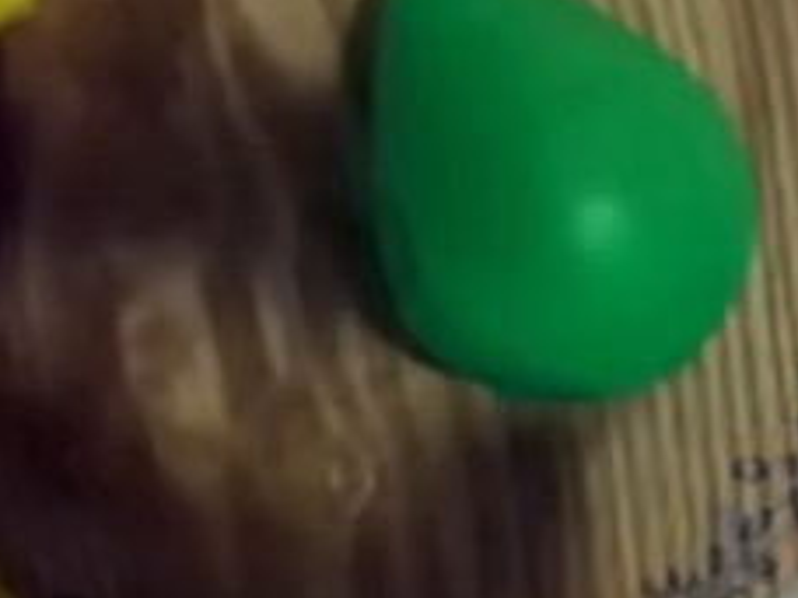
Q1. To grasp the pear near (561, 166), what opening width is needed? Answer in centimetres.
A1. 7.2 centimetres

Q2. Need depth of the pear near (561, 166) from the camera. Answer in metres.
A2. 0.210 metres

